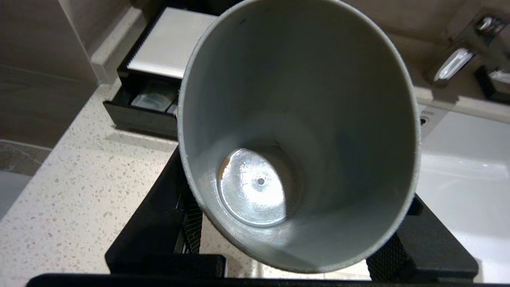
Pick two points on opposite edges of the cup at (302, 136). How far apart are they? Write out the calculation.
True size ~ 5.8 cm
Endpoints: (178, 136), (418, 136)
Apparent size = 418 - 178 = 240 px
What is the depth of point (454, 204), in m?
0.513
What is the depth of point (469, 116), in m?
0.472
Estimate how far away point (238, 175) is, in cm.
12.8
